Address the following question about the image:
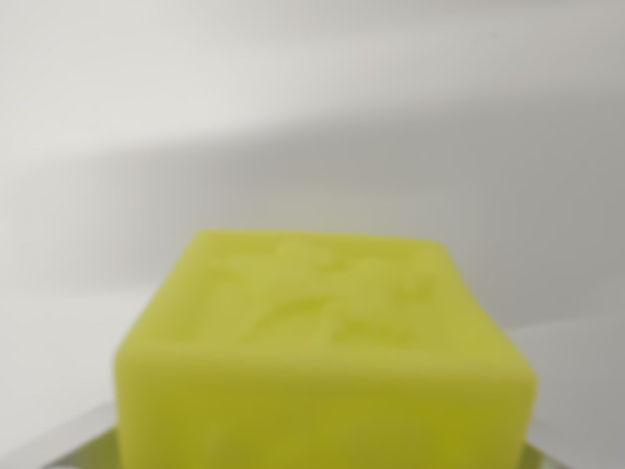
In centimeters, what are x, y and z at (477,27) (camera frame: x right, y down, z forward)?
(4.4, -5.5, 13.8)

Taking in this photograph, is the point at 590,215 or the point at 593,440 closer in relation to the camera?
the point at 590,215

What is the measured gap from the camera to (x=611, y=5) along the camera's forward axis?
0.445ft

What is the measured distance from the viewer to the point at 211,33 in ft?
0.457

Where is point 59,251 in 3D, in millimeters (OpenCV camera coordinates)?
(-76, 5, 158)

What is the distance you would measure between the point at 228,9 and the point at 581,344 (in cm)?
14.5

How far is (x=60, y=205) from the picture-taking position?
154 millimetres

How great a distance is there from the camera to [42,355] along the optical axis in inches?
6.64

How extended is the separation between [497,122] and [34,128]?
0.130 meters

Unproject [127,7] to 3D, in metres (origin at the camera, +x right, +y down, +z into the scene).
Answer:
(-0.048, -0.059, 0.138)

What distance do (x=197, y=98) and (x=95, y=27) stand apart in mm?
31

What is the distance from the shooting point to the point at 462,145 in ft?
0.482

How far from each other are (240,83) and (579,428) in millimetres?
156

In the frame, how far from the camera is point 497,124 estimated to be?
145 mm

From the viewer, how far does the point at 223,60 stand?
141 mm

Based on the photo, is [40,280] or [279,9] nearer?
[279,9]

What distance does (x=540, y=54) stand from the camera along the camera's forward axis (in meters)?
0.140

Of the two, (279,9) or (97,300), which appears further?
(97,300)

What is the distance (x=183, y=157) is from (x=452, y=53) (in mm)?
80

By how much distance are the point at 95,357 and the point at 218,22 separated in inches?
4.34

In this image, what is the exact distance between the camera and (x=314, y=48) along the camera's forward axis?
0.459 ft
